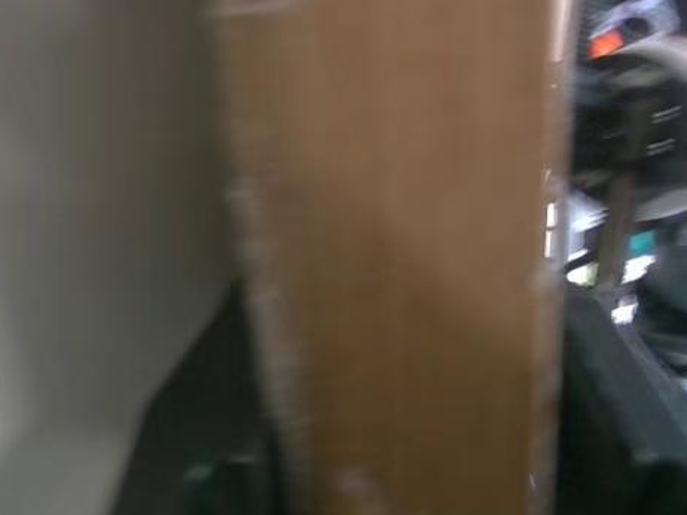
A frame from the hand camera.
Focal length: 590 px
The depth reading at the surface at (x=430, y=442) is 6.1 cm.
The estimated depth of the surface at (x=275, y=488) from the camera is 6.3 cm.
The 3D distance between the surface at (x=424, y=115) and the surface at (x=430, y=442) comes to 3.3 cm.
